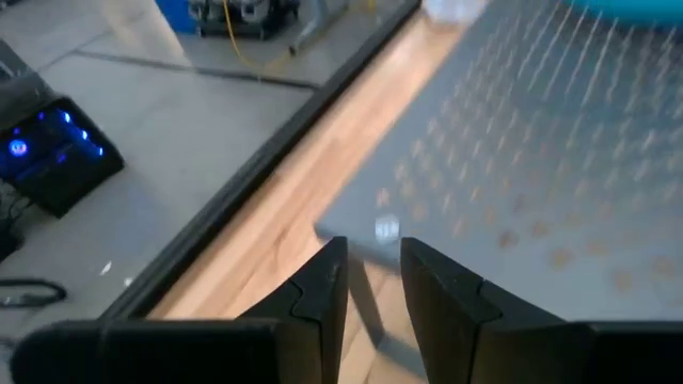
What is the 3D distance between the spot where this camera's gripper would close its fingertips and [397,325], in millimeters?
168

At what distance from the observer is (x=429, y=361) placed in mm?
81

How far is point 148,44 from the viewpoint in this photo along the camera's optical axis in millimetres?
3465

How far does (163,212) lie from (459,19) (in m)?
1.64

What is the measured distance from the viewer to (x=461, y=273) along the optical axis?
0.08 m

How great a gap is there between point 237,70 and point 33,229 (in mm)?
1657

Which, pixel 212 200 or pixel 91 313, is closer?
pixel 212 200

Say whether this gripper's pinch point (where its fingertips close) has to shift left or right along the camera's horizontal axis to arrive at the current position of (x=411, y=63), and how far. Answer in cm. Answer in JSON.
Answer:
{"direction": "right", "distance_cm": 8.5}

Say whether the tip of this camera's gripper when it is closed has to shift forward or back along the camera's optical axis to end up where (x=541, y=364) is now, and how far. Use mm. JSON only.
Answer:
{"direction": "back", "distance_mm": 67}

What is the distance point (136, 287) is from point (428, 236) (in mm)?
295

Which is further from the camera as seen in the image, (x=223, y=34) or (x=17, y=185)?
(x=223, y=34)

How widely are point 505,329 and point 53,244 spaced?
7.303ft

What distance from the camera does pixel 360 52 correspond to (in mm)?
519

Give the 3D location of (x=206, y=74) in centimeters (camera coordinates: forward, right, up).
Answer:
(275.2, -110.5, 96.9)

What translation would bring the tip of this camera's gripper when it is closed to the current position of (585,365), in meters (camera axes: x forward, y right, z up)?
(-0.074, 0.015, 0.001)

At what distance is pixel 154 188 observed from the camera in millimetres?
1864

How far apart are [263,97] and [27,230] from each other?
4.942 ft

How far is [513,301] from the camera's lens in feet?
0.21

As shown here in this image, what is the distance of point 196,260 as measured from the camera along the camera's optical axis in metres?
0.34

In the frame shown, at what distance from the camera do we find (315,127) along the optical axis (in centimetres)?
43.6

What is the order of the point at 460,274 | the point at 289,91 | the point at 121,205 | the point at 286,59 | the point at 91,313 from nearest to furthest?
the point at 460,274
the point at 91,313
the point at 121,205
the point at 289,91
the point at 286,59

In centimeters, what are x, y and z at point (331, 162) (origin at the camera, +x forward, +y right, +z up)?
(38.7, -1.5, 3.6)

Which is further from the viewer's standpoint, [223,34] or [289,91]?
[223,34]

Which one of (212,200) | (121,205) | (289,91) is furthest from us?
(289,91)

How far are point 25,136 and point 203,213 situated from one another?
2.00m

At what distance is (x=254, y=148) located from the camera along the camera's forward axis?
1943 mm

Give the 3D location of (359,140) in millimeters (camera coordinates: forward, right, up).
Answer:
(402, 17, 64)
